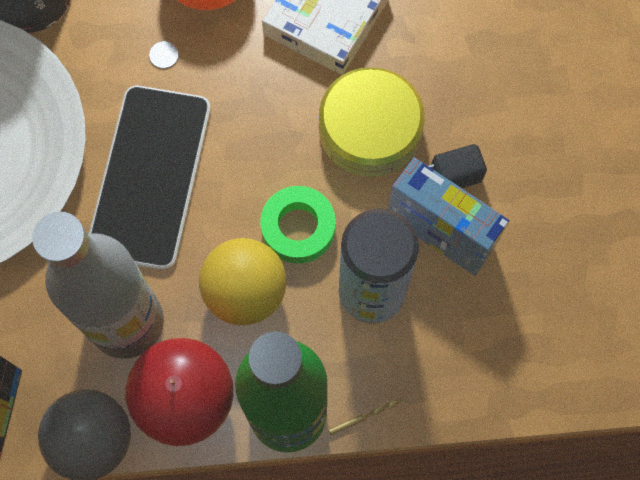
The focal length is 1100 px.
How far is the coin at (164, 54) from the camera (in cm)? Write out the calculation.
Actual size ≈ 2.4 cm
Opposite edges: (150, 58), (177, 51)
Apparent size = sqrt((177 - 150)^2 + (58 - 51)^2) = 28 px
Distance from the camera = focal length * actual size / apparent size = 1100 * 2.4 / 28 = 94.3 cm
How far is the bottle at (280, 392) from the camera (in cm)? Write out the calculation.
Actual size ≈ 5.8 cm
Opposite edges: (236, 392), (327, 392)
Apparent size = 327 - 236 = 91 px
Distance from the camera = focal length * actual size / apparent size = 1100 * 5.8 / 91 = 70.1 cm
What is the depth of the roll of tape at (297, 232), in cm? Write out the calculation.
Actual size ≈ 6.2 cm
Opposite edges: (297, 186), (297, 263)
Apparent size = 263 - 186 = 77 px
Distance from the camera = focal length * actual size / apparent size = 1100 * 6.2 / 77 = 88.6 cm
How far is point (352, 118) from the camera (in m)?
0.878
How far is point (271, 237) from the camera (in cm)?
86.7
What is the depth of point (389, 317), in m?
0.856
